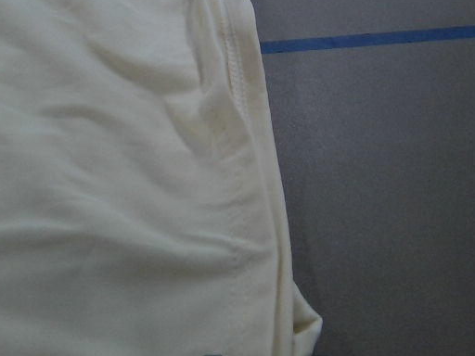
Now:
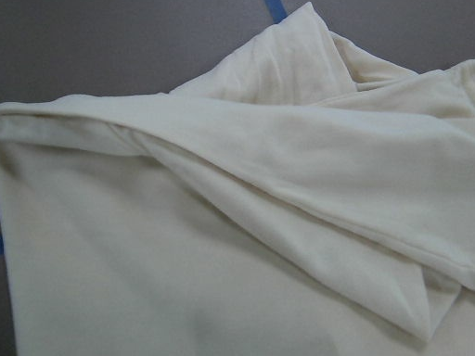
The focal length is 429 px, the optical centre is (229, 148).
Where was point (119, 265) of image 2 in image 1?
out of view
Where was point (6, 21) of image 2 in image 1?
out of view
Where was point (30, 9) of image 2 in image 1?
out of view
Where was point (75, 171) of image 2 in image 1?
out of view
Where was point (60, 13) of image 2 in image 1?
out of view
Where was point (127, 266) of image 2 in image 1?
out of view
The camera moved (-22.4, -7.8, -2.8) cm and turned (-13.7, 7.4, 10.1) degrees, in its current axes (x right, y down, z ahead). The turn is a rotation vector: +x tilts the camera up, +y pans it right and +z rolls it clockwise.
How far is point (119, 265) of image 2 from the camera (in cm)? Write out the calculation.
Match in image 1: out of view, so can't triangulate
Estimated depth ≈ 21.1 cm
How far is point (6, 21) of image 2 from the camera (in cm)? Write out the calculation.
Match in image 1: out of view, so can't triangulate
Estimated depth ≈ 26.8 cm
